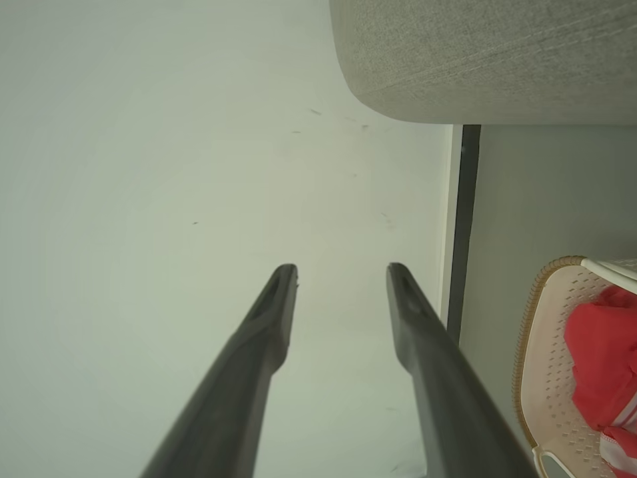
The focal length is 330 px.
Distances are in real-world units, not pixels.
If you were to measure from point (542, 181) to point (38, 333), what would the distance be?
98.5cm

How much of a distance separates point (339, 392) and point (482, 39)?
839 millimetres

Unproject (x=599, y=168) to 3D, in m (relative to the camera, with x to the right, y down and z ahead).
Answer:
(0.380, -0.098, 0.401)

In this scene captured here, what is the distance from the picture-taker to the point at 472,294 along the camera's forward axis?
0.731m

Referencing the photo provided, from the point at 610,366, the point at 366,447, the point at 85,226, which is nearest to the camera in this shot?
the point at 610,366

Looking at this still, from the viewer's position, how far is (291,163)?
61.8 centimetres

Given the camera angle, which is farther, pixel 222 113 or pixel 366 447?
pixel 366 447

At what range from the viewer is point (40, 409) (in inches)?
29.00

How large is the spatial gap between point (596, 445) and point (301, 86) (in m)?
0.702

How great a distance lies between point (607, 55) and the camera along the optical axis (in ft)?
0.388

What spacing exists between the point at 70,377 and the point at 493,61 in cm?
92.3

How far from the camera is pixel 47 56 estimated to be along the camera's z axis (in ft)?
1.713

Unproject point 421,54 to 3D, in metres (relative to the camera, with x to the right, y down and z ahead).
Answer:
(0.072, -0.129, 0.228)

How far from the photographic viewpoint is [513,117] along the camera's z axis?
0.764 feet

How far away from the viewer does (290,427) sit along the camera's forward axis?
85.6 centimetres

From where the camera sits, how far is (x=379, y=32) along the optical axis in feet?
0.885

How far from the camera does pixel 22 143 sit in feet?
1.832

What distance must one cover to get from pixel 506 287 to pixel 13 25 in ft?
3.013

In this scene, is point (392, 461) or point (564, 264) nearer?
point (564, 264)

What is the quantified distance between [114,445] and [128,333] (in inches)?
13.79

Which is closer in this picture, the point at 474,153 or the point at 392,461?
the point at 474,153

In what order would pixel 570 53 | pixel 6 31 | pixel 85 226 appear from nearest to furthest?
pixel 570 53 → pixel 6 31 → pixel 85 226

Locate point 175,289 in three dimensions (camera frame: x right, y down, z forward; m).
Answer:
(-0.287, 0.103, 0.683)
